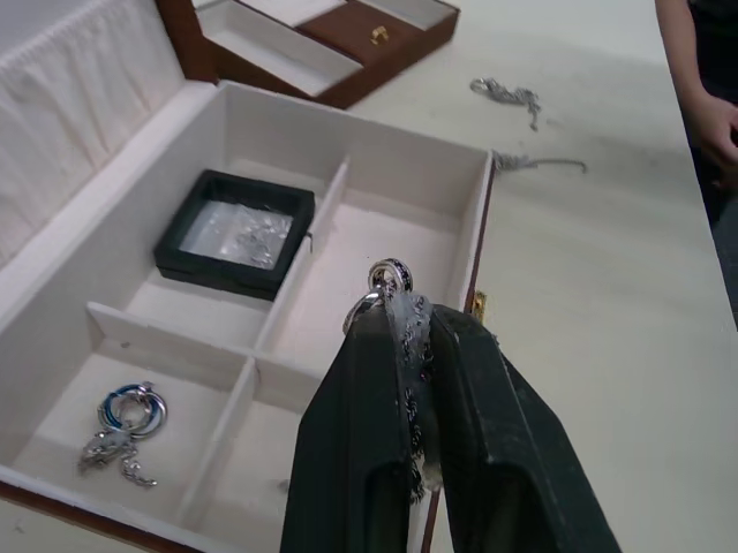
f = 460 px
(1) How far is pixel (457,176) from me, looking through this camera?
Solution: About 0.263 m.
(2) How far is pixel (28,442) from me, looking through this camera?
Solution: About 0.179 m.
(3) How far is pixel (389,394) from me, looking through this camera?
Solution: About 0.065 m.
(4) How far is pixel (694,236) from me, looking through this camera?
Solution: About 0.309 m.
